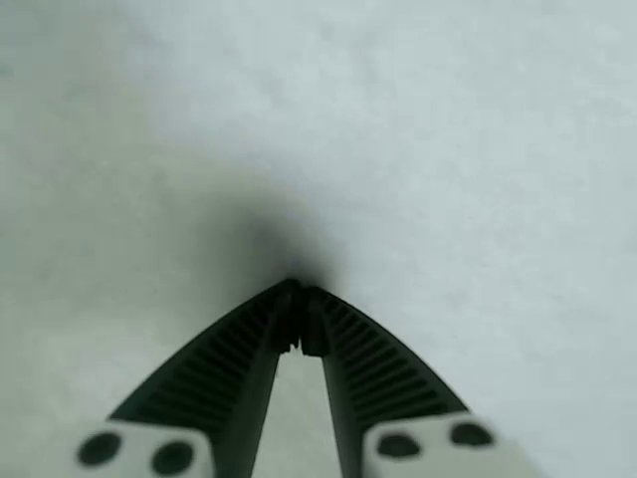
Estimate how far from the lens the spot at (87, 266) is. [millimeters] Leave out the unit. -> 144
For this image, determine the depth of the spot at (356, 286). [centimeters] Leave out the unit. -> 14.6
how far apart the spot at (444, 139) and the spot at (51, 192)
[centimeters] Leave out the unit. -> 11.2
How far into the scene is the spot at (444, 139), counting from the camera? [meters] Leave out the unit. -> 0.122
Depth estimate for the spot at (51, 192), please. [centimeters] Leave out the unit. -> 13.2
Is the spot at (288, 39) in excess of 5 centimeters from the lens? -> yes
